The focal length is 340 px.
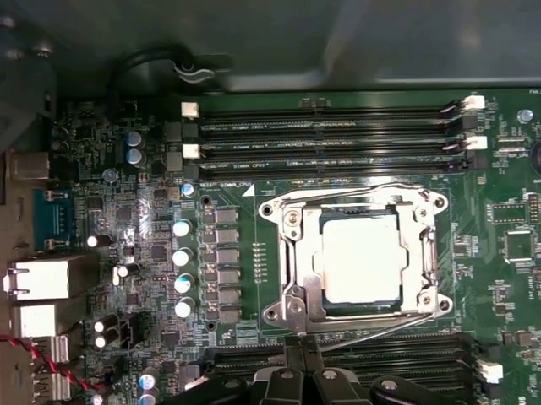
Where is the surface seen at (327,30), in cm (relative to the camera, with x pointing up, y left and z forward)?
(6.8, -2.2, 12.9)

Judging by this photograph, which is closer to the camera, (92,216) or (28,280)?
(28,280)

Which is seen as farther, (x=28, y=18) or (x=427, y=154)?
(x=427, y=154)

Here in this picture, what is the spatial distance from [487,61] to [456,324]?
0.14 meters

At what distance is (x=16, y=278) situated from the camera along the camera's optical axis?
14.4 cm

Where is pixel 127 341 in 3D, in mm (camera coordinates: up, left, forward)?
(-67, 71, 164)

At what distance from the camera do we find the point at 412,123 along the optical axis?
180mm

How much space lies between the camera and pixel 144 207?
17.6 cm

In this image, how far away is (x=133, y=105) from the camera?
177mm

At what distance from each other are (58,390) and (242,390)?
0.12 m

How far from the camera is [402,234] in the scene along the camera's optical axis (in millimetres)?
174

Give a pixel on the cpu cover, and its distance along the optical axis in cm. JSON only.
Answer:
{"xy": [418, 254], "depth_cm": 17.5}

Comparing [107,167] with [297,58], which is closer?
[297,58]

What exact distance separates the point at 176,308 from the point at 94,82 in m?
0.12

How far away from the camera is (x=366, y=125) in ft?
0.59

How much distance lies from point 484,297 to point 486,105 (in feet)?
0.35

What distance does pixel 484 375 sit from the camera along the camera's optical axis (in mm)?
165

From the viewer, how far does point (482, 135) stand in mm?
183
